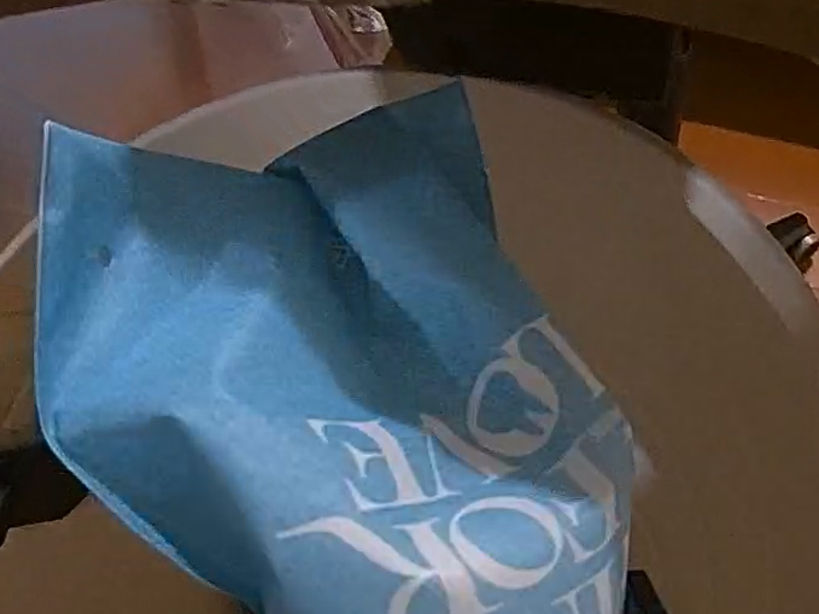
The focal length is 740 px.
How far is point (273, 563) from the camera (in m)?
0.079
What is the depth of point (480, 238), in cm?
10.4
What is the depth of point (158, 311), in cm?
8.7
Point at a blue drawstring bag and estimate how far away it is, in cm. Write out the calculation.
Location: (305, 370)
Edge pixels: (219, 589), (611, 399)
Size in pixels = √((611 - 219)² + (589 - 399)²) = 436 px
Real size ≈ 5.7 cm
Depth = focal length × real size / size in pixels = 740 × 5.7 / 436 = 9.7 cm
